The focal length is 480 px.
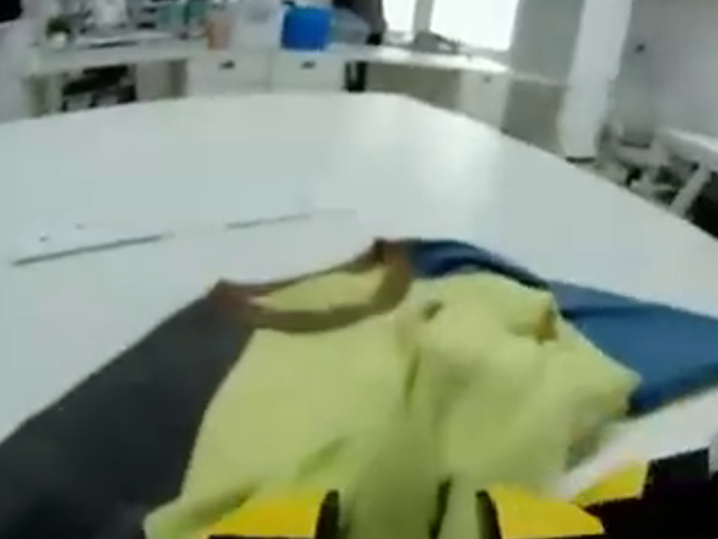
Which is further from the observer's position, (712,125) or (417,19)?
(417,19)

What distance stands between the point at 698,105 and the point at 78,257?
4.741 metres

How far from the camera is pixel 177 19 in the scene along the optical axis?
4.714m

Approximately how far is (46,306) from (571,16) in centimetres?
434.7

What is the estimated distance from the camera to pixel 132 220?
1.224 ft

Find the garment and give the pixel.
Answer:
[408, 379]

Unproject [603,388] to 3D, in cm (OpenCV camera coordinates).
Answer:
(11.4, 5.5, 20.0)

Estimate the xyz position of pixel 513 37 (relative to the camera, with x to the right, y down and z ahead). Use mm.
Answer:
(1416, -2235, 4042)

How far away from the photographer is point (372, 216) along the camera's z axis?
42.1 centimetres

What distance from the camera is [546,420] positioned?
0.531 feet

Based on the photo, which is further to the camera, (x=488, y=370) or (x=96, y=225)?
(x=96, y=225)

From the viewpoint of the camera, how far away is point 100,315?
258 millimetres

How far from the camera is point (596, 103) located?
3728 millimetres

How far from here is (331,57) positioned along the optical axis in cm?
227.9

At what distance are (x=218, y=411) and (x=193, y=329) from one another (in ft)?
0.204

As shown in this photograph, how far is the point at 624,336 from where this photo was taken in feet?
0.920

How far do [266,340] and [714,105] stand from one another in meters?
4.667

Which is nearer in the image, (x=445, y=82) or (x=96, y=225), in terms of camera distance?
(x=96, y=225)
